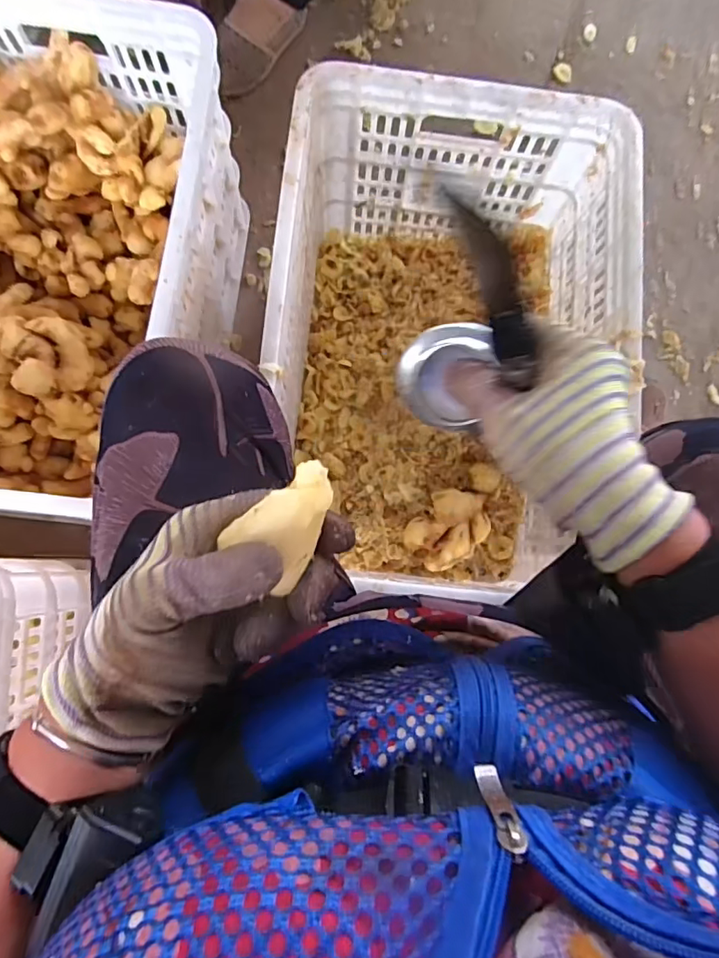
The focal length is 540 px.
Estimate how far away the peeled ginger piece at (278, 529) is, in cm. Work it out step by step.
Endpoints: (316, 460), (272, 596)
True size ≈ 6.6 cm
Size in the image = sqrt((316 - 272)^2 + (596 - 460)^2) = 143 px
Distance = focal length * true size / size in the image = 540 * 6.6 / 143 = 24.9 cm
